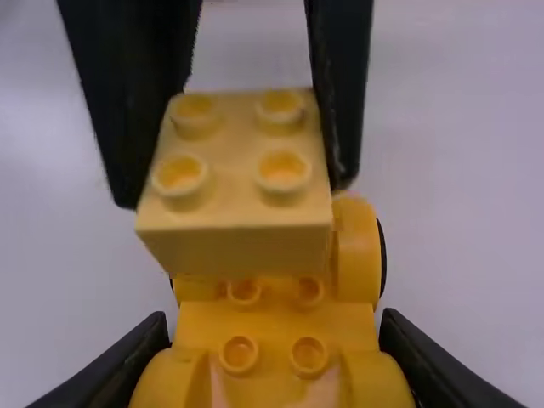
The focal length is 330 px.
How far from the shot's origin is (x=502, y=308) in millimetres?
108

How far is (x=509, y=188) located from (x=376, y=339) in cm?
10.9

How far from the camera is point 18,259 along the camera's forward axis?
4.91 inches

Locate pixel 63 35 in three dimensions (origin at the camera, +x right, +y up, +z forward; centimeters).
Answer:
(-16.1, 13.3, 25.4)

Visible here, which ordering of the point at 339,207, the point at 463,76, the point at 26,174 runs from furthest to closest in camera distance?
the point at 463,76
the point at 26,174
the point at 339,207

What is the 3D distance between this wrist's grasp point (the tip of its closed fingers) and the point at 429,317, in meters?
0.051

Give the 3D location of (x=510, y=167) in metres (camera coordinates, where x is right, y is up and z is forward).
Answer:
(0.108, 0.018, 0.150)

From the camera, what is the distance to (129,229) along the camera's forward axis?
0.133 metres

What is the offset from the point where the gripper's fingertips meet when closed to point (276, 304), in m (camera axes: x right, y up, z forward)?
(0.000, 0.011, -0.013)

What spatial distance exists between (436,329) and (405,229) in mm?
39

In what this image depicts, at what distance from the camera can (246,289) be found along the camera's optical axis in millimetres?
81

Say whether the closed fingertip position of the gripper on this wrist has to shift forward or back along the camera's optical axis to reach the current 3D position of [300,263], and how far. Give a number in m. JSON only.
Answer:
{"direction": "back", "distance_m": 0.027}

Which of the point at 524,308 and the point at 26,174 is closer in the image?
the point at 524,308

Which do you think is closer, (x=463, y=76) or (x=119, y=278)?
(x=119, y=278)

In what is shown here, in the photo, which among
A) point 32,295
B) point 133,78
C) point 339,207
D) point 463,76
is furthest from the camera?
point 463,76

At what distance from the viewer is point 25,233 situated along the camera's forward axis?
133mm

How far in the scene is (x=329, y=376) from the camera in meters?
0.074

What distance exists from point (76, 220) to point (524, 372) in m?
0.165

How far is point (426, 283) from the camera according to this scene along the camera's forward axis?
11.4cm

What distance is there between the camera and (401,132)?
0.550 feet

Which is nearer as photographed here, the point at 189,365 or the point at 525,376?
the point at 189,365

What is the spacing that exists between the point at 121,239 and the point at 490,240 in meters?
0.142

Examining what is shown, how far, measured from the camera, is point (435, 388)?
0.058 metres

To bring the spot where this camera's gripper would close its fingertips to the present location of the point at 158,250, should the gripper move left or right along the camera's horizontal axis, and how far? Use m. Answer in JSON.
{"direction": "left", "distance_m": 0.022}

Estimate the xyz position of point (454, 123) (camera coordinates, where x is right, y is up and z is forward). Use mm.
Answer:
(94, 44, 171)

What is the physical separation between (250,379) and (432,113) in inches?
6.42

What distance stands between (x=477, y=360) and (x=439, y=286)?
0.97 inches
